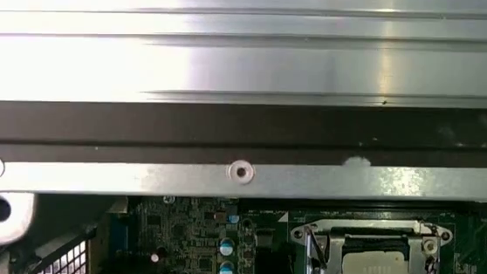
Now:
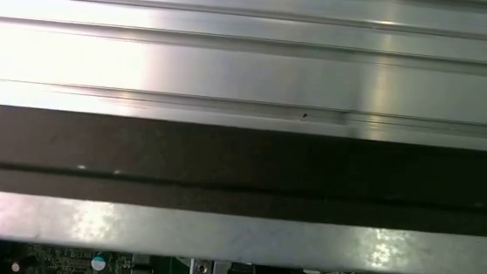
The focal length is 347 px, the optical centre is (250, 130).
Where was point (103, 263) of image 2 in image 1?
[230, 249]
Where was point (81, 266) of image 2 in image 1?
[207, 253]
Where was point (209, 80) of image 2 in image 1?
[299, 77]
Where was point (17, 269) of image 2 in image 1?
[156, 259]
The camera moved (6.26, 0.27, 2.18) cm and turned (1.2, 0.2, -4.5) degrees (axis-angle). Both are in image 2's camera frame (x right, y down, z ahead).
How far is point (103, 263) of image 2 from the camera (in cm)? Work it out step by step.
Match in image 1: (230, 249)
Lens distortion: small
Corrected for the turn = (230, 249) rotated by (-1.2, -0.2, 4.5) degrees = (219, 255)
Parallax in x = 219 - 103 = 116 px
Pixels from centre = 219 - 250 = -31 px
Depth = (focal length * move right - pixels from centre * move ahead) / parallax = (347 * 6.26 - (-31) * 2.18) / 116 = (2172.22 - (-67.58)) / 116 = 2239.8 / 116 = 19.3 cm
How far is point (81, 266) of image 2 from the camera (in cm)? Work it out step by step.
Match in image 1: (207, 253)
Lens distortion: small
Corrected for the turn = (207, 253) rotated by (-1.2, -0.2, 4.5) degrees = (196, 257)
Parallax in x = 196 - 81 = 115 px
Pixels from centre = 196 - 250 = -54 px
Depth = (focal length * move right - pixels from centre * move ahead) / parallax = (347 * 6.26 - (-54) * 2.18) / 115 = (2172.22 - (-117.72)) / 115 = 2289.94 / 115 = 19.9 cm
